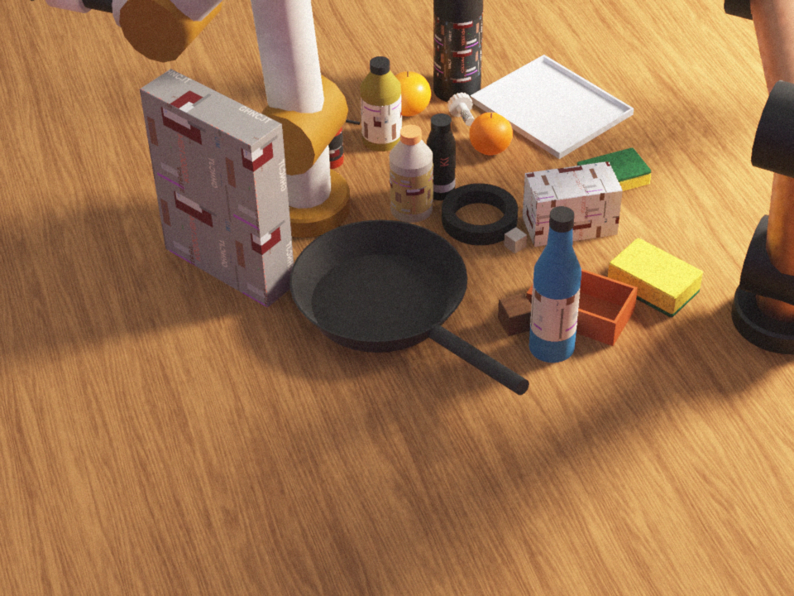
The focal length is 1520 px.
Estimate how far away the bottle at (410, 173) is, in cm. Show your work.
Physical size ≈ 6.0 cm
Endpoints: (389, 173), (432, 173)
Apparent size = 432 − 389 = 43 px
Depth = focal length × physical size / apparent size = 1520 × 6.0 / 43 = 212.1 cm
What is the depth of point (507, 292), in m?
2.086
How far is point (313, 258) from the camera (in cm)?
209.9
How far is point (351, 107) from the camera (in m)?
2.396
